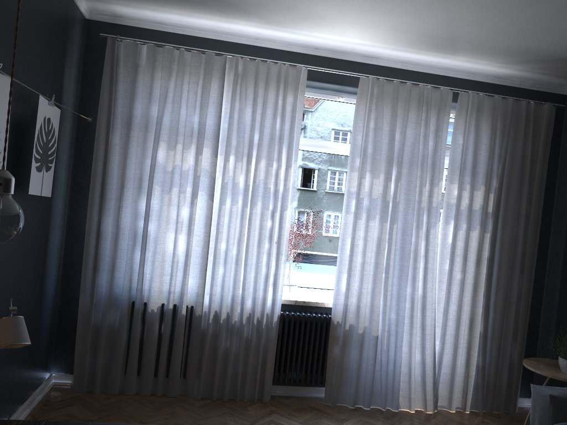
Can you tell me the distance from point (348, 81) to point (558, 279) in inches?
102

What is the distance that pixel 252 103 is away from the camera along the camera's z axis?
13.0ft

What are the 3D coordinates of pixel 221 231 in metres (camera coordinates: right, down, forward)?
(-0.50, 0.09, 3.92)

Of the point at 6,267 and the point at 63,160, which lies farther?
the point at 63,160

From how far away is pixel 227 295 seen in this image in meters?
3.97

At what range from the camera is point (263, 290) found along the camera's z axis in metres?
4.02

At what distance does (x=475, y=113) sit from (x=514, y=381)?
239 cm

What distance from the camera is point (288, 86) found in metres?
4.02

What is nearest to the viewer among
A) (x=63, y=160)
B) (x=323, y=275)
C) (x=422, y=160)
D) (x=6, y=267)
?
(x=6, y=267)

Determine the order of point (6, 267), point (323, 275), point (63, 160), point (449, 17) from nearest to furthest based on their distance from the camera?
point (6, 267) → point (449, 17) → point (63, 160) → point (323, 275)

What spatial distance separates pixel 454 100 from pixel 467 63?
36 cm

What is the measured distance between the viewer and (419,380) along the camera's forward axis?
424cm

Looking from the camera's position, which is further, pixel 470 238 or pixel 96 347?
pixel 470 238

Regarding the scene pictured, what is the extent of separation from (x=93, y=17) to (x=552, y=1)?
10.8 feet

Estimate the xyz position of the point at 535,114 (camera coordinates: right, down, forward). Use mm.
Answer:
(2239, -937, 4358)

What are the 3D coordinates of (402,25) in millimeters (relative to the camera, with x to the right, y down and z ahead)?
(857, -1399, 3528)

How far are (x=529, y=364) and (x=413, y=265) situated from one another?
1.14 meters

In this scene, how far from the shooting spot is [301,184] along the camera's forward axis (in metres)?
4.45

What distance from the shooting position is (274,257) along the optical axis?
4050mm

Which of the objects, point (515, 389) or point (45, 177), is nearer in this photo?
point (45, 177)

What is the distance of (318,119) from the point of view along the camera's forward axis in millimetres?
4451

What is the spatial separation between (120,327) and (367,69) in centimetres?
299

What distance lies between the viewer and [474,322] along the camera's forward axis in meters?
4.28
